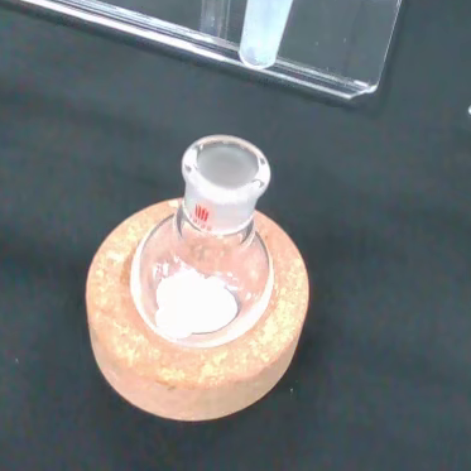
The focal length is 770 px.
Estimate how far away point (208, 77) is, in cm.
38.5
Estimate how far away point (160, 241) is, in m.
0.268
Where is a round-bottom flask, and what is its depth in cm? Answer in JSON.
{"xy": [202, 272], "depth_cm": 26.3}
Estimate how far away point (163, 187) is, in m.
0.338
